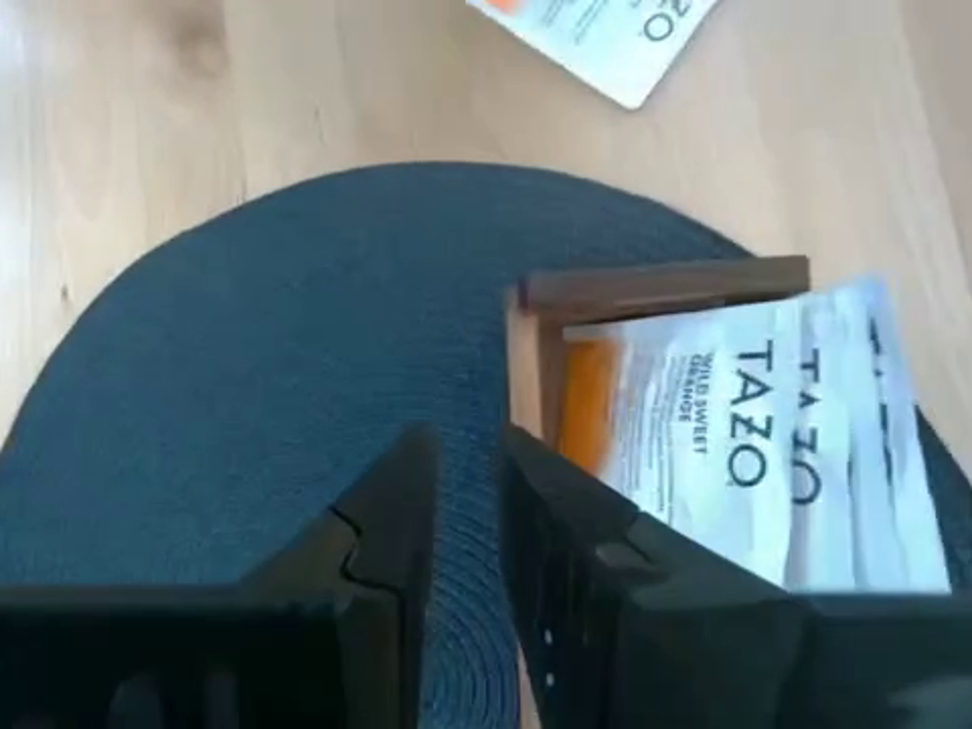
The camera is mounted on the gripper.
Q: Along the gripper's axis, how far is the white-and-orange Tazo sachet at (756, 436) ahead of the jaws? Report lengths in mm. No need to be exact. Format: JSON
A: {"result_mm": 44}
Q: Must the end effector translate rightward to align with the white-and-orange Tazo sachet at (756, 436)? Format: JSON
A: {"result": true}
